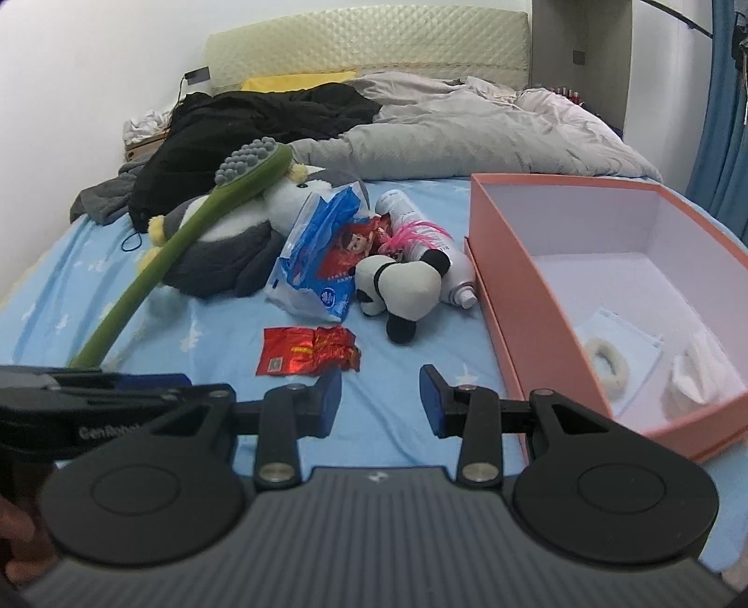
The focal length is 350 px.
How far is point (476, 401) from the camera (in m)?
0.087
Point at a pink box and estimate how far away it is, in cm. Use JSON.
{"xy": [557, 248], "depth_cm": 43.1}
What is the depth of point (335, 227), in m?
0.385
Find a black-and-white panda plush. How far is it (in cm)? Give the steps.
Pixel: (406, 290)
Edge pixels: (400, 262), (408, 342)
Apparent size = sqrt((408 - 400)^2 + (342 - 262)^2) = 80 px
Real size ≈ 7.8 cm
Distance = focal length * real size / apparent size = 350 * 7.8 / 80 = 34.1 cm
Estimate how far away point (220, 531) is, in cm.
3.9
